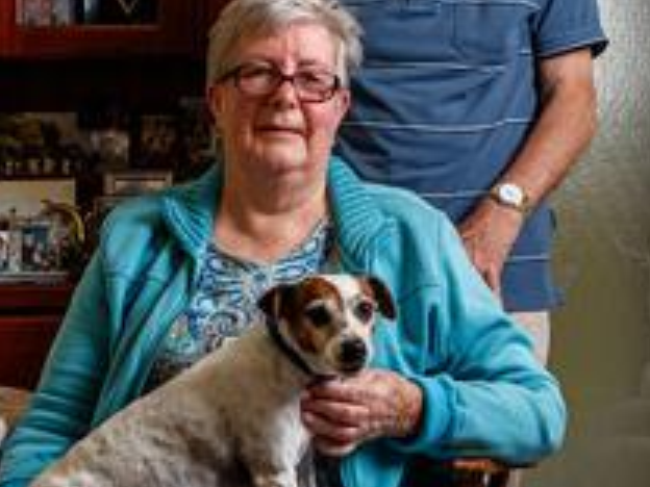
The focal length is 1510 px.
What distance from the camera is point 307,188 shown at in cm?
179

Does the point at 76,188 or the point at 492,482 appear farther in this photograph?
the point at 76,188

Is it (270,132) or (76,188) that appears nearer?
(270,132)

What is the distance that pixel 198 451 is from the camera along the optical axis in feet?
5.23

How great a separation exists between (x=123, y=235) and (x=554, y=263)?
164cm

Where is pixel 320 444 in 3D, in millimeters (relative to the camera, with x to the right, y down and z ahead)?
(-6, 217, 1631)

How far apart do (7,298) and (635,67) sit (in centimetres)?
144

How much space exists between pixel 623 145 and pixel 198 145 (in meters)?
0.92

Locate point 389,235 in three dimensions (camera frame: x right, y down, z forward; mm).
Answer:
(73, -9, 1783)

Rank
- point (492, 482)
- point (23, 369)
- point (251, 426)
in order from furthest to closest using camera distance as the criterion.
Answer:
point (23, 369), point (492, 482), point (251, 426)

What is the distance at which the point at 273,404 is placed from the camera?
158 centimetres

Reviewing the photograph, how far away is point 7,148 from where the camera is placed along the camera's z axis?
3010mm

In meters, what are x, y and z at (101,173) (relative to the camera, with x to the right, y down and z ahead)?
(-0.45, -0.14, 3.01)

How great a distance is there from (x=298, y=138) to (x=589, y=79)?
759 mm

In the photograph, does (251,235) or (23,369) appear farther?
(23,369)

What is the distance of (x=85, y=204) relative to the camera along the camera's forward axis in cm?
302

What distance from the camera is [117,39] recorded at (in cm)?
284

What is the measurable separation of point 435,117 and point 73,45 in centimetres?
88

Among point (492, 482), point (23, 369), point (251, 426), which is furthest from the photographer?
point (23, 369)

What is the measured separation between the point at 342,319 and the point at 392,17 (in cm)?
84

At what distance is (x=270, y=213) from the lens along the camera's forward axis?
1.80 meters

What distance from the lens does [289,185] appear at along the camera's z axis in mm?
1768

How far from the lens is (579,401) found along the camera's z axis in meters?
3.28
